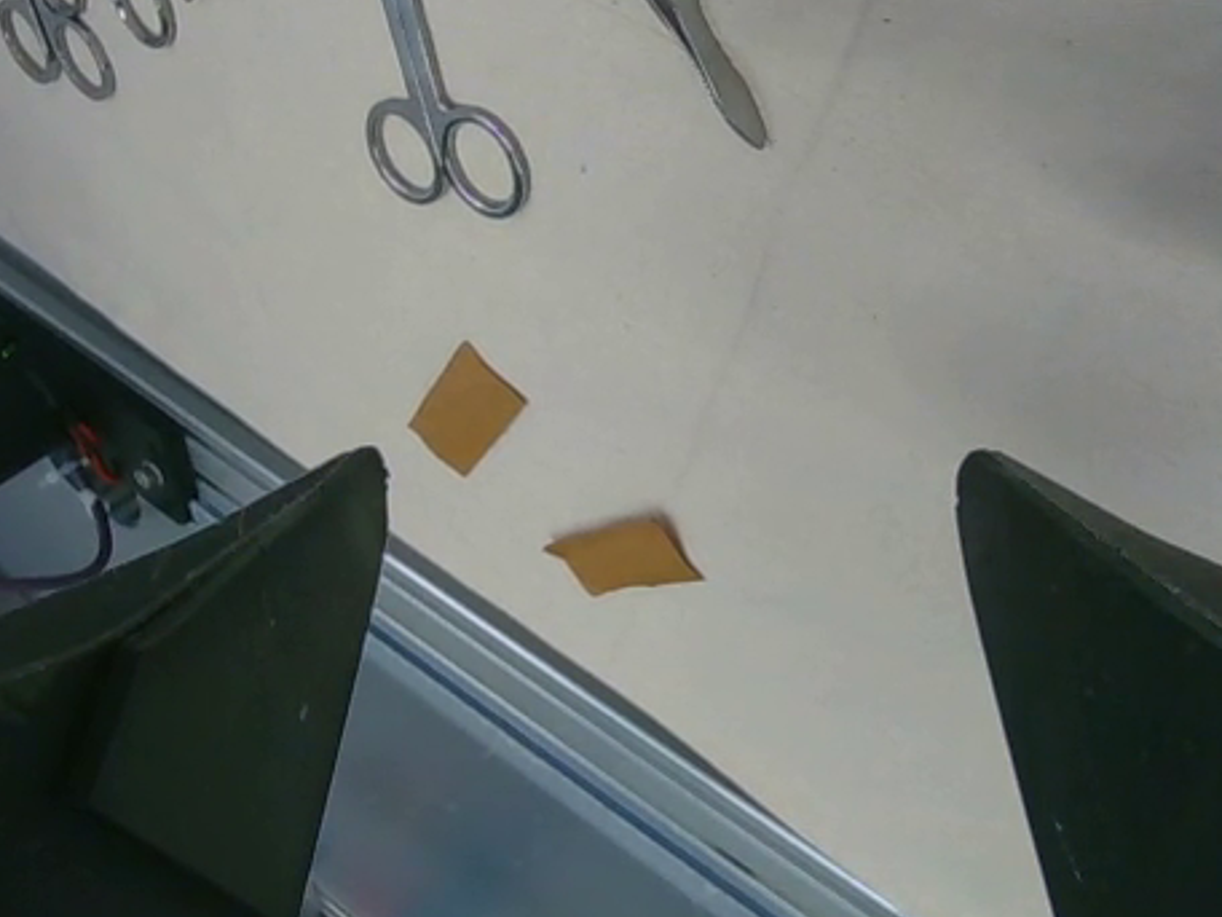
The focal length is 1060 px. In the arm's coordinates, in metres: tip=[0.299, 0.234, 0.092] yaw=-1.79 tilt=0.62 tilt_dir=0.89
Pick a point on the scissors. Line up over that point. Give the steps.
Scissors: at (424, 108)
Going straight down, the gripper lands at: (895, 241)
Error right in the image ≈ -0.124 m
Error up in the image ≈ 0.000 m
Image right, in the arm's axes = (cos(yaw), sin(yaw)) = (cos(-1.79), sin(-1.79)) = (-0.217, -0.976)
Image up, in the arm's axes = (-sin(yaw), cos(yaw)) = (0.976, -0.217)
Move = error right × image right + error up × image up = -0.124 × (-0.217, -0.976) + 0.000 × (0.976, -0.217) = (0.027, 0.121) m
Target = tip + move = (0.299, 0.234) + (0.027, 0.121) = (0.326, 0.355) m
Length of the move = √(0.027² + 0.121²) = 0.124 m
Lined up already (within 0.02 m)? 0.124 ≥ 0.02, so no
